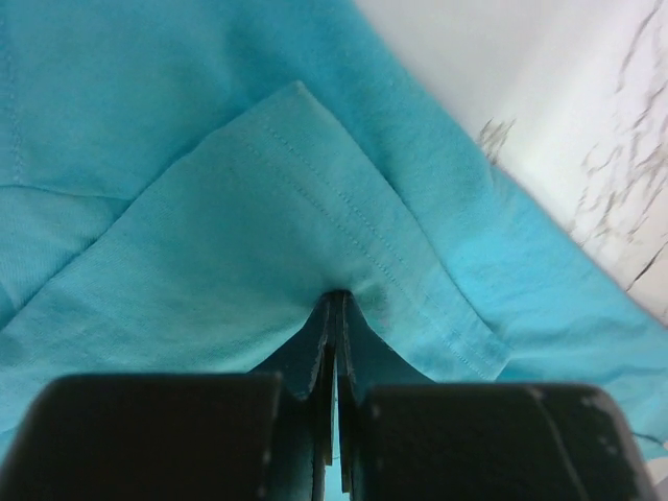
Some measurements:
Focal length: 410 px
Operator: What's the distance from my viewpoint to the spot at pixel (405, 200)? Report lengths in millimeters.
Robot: About 140 millimeters.
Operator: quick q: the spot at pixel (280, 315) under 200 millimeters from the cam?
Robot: yes
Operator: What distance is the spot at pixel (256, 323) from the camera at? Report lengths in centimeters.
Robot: Depth: 14.4 centimeters.
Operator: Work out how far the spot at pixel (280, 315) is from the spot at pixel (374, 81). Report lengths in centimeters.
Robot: That's roughly 8.3 centimeters.
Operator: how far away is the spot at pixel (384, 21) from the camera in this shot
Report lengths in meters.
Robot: That's 0.104 meters.
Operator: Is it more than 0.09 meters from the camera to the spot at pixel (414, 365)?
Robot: yes
